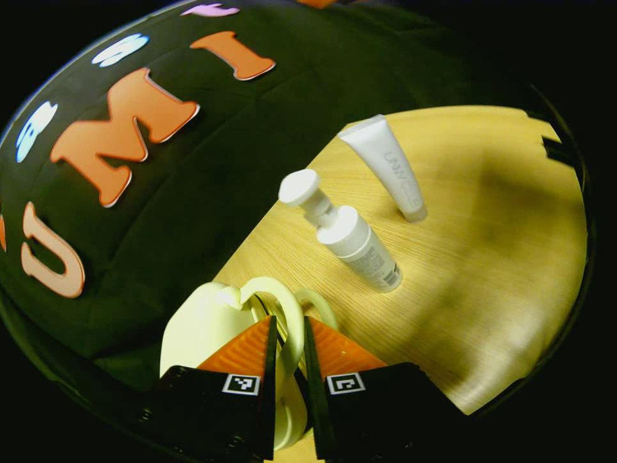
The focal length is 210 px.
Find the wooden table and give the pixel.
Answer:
(486,257)

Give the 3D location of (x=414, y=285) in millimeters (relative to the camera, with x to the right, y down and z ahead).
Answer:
(141, 78, 237)

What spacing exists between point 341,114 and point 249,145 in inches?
17.30

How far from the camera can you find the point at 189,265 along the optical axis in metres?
0.597

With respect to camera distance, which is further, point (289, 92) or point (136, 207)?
point (289, 92)

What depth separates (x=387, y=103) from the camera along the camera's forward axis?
2.646ft

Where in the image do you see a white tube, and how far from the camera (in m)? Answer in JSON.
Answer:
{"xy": [389, 168], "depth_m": 0.221}

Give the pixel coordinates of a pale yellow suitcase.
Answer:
(196, 324)

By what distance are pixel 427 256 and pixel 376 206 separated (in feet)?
0.529

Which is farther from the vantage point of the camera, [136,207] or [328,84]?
[328,84]

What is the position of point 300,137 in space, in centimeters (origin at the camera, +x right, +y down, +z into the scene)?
(-2.1, -38.5, 67.7)

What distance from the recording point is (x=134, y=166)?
39.8 centimetres

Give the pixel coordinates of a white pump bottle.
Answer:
(355, 241)

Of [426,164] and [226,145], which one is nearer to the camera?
[426,164]

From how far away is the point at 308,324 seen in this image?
0.416 ft

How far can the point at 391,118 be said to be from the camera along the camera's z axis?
0.578m

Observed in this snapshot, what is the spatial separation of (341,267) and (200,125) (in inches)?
22.84

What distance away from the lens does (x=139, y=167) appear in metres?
0.407

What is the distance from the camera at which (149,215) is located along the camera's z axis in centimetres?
47.2

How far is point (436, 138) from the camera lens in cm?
37.6

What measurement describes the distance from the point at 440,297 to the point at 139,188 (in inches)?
28.21
